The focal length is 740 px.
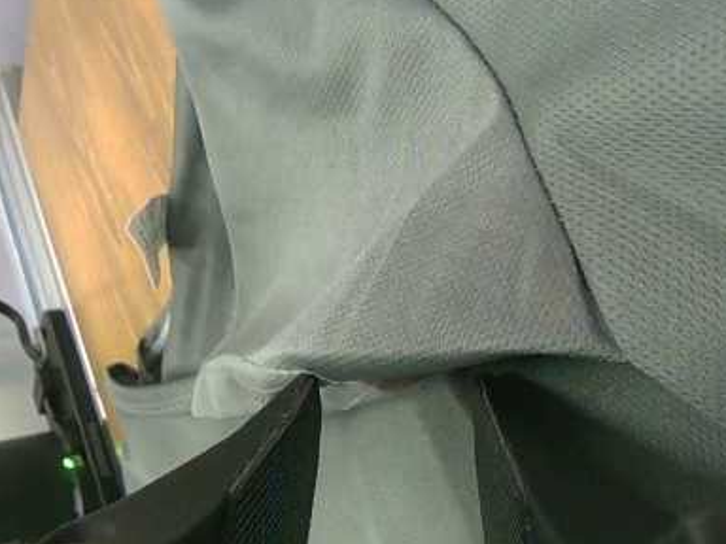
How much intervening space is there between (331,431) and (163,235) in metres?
0.102

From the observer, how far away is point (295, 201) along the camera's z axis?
18.9 centimetres

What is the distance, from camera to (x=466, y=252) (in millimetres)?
120

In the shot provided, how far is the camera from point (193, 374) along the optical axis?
10.75 inches

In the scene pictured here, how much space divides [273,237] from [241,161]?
22 millimetres

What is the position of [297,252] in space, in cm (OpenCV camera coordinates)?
(-1.6, -0.5, 19.3)

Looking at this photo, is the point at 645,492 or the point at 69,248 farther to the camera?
the point at 69,248

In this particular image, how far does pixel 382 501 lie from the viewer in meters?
0.182

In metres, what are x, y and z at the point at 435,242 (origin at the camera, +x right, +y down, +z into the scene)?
(0.012, -0.005, 0.125)

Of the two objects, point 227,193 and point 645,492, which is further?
point 227,193

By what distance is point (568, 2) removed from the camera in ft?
0.382

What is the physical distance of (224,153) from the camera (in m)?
0.206

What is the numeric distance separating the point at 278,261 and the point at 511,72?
9.5 cm

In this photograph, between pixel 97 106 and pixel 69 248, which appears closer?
pixel 97 106

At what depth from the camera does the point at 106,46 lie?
1.101 ft

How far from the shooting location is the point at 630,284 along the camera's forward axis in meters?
0.104

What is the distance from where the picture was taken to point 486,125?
12.7cm

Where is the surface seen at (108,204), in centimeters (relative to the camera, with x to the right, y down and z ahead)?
(-11.8, -3.1, 35.6)

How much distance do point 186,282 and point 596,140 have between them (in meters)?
0.184

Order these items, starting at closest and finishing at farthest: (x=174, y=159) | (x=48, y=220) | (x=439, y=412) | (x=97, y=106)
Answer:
(x=439, y=412)
(x=174, y=159)
(x=97, y=106)
(x=48, y=220)

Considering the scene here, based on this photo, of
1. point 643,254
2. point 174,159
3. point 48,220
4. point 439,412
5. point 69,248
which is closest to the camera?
point 643,254

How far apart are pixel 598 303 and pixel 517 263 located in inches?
0.57

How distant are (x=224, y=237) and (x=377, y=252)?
0.115m
